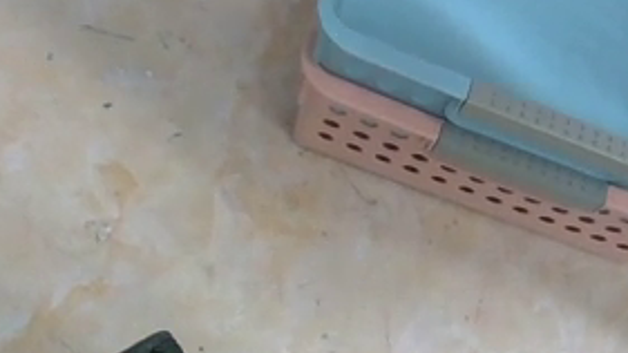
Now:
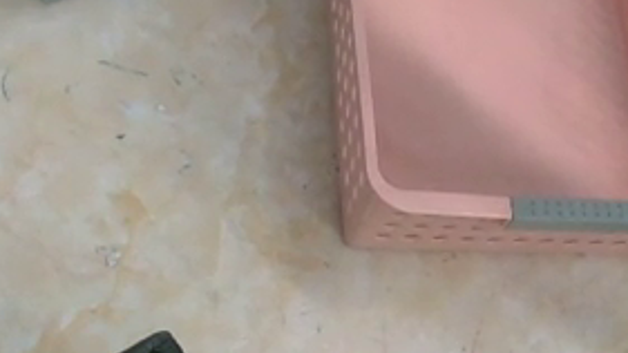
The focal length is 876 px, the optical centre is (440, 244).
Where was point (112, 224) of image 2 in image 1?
[102, 197]
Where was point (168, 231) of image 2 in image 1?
[160, 203]
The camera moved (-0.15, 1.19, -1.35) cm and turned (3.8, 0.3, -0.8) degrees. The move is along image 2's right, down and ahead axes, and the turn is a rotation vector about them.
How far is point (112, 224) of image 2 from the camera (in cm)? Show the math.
In image 1: (102, 197)
Lens distortion: small
With the camera's turn undone = (102, 197) rotated by (-3.8, -0.3, 0.8) degrees = (98, 250)
Parallax in y = 250 - 224 = 26 px
Pixels from centre = 250 - 244 = 6 px
Depth = (focal length × move down - pixels from centre × move ahead) / parallax = (876 × 1.19 - 6 × (-1.35)) / 26 = (1042.44 - (-8.1)) / 26 = 1050.54 / 26 = 40.4 cm
